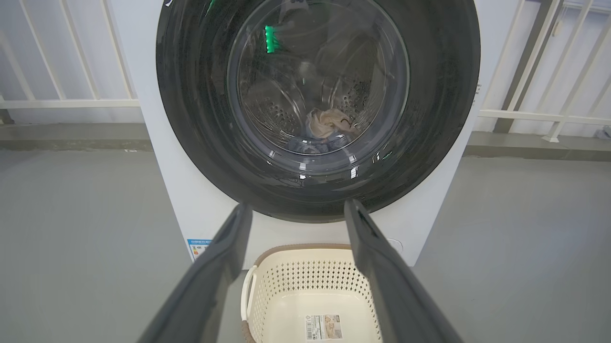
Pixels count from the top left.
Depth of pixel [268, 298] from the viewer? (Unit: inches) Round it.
around 20 in
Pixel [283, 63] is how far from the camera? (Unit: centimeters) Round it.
around 39 cm
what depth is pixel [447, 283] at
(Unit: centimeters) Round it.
around 58 cm
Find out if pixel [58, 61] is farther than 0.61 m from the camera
yep
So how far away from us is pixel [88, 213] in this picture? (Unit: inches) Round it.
around 30 in
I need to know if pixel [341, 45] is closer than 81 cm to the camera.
yep
